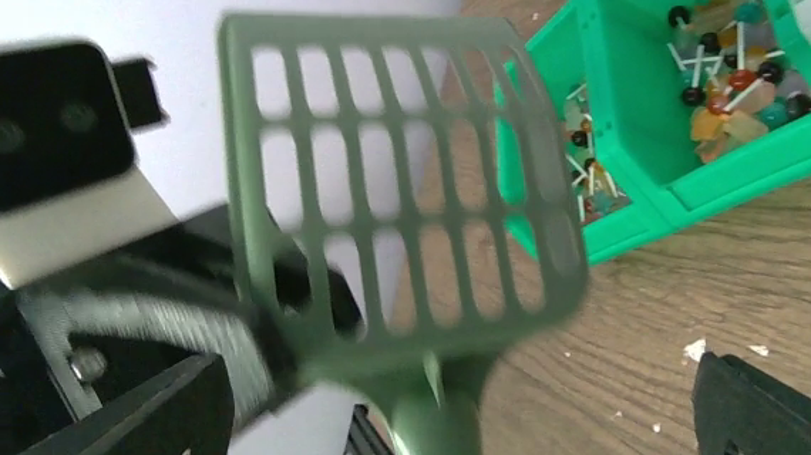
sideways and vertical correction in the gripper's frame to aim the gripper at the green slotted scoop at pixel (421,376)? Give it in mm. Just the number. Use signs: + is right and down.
-10, +29
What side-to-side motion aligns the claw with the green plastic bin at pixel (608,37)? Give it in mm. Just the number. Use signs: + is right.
+98
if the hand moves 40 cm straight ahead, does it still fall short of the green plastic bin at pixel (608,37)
Nope.
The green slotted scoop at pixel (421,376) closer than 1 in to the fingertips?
Nope.
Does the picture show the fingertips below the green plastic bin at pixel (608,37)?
Yep.
